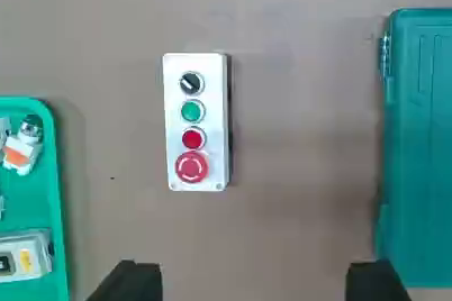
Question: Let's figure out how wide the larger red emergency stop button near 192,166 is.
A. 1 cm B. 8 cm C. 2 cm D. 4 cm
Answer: D

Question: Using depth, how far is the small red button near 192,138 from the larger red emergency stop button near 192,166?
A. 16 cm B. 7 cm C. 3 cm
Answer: C

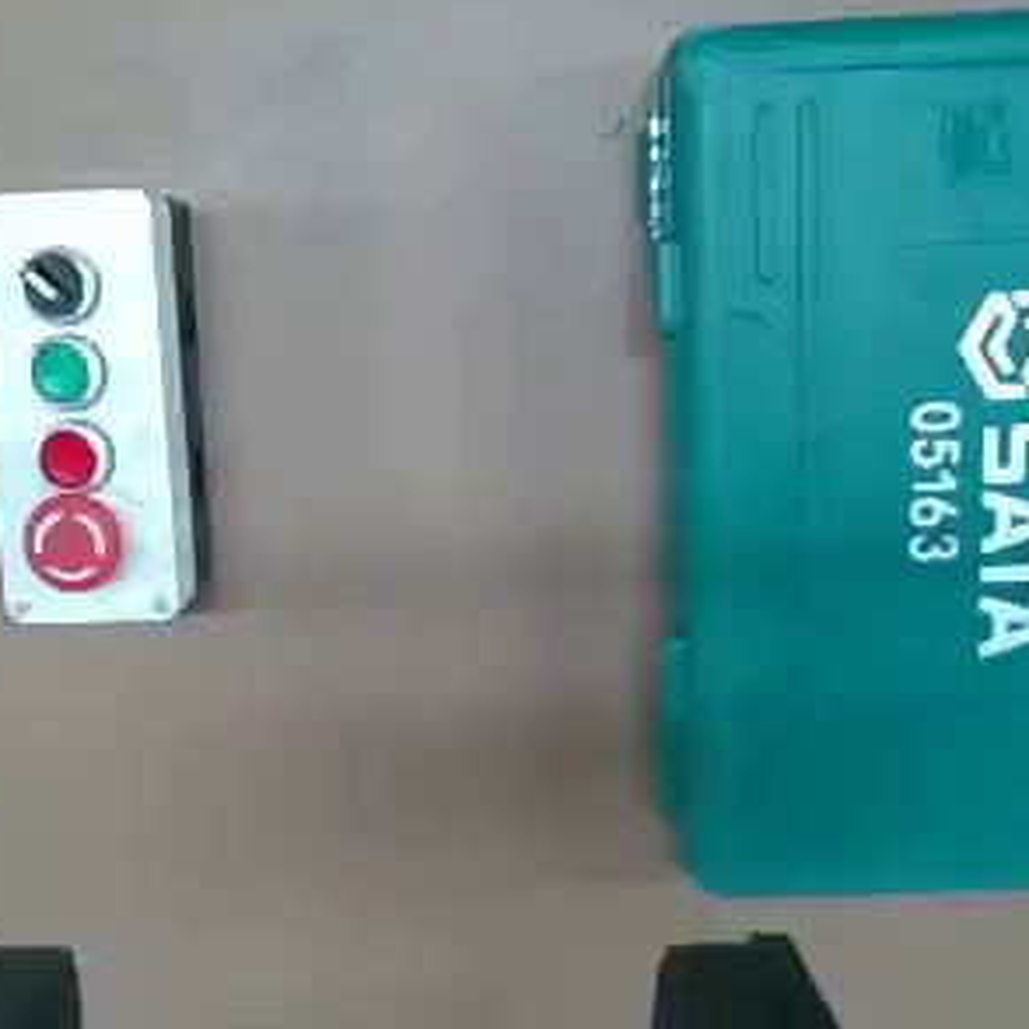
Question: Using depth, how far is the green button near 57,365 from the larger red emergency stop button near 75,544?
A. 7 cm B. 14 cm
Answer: A

